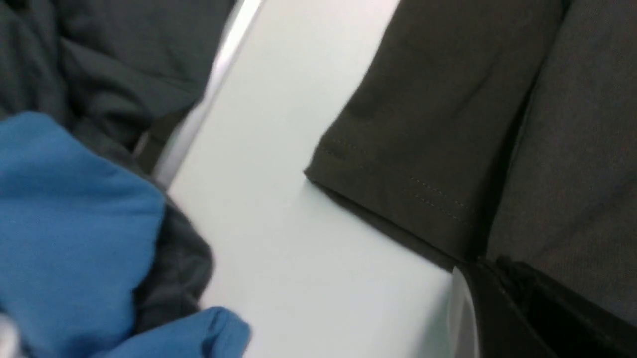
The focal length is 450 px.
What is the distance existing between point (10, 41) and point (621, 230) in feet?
0.849

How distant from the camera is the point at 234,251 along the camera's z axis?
0.693 ft

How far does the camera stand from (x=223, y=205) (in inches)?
8.36

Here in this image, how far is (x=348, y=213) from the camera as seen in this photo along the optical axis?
7.98 inches

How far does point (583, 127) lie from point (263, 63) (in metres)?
0.138

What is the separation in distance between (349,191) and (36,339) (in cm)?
14.2

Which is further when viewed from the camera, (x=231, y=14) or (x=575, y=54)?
(x=231, y=14)

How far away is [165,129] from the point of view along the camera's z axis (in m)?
0.216

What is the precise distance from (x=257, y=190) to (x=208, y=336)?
0.068 metres

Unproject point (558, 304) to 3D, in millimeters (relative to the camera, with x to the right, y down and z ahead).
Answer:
(50, 25, 96)

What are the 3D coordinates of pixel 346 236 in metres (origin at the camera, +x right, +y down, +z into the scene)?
(0.012, 0.024, 0.203)

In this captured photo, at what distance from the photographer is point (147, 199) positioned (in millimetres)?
187

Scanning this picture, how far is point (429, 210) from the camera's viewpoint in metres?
0.194

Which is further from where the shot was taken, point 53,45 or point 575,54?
point 53,45

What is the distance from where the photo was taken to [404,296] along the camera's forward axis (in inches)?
7.78

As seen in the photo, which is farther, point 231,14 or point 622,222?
point 231,14

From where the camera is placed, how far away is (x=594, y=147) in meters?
0.175

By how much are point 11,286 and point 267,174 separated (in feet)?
0.356

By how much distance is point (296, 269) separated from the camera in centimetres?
20.6

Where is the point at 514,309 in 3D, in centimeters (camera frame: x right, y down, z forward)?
(4.0, 2.6, 9.3)

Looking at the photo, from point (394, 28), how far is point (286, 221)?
9.9 centimetres
